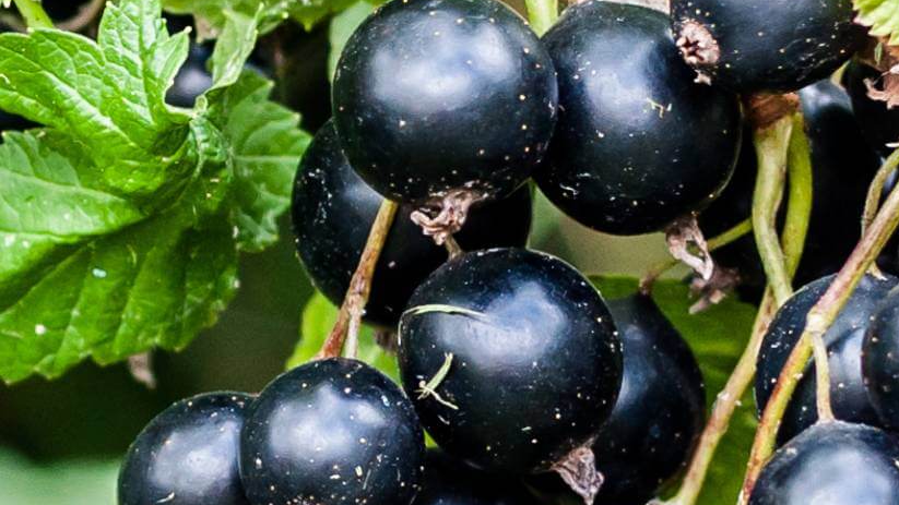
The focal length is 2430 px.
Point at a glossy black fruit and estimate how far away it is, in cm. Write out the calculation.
Pixel: (404, 248)
Endpoints: (292, 217), (522, 245)
Apparent size = sqrt((522 - 292)^2 + (245 - 217)^2) = 232 px
Real size: about 1.3 cm
Depth = focal length * real size / apparent size = 2430 * 1.3 / 232 = 13.6 cm
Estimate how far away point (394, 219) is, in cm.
13.6
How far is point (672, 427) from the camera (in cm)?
14.0
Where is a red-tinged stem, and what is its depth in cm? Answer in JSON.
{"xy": [793, 381], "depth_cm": 12.4}
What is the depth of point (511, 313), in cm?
12.6
